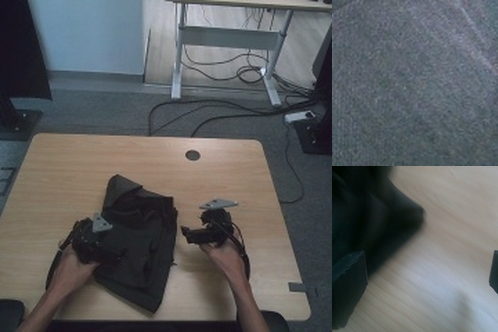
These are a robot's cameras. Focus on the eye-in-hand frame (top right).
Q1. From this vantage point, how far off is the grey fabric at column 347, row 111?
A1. About 9.2cm

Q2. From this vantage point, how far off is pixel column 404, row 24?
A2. About 9.9cm

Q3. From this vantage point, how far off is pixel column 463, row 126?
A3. About 9.8cm

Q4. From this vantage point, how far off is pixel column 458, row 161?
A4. About 9.6cm

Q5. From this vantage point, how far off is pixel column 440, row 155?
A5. About 9.6cm

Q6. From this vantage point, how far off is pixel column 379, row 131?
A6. About 9.4cm

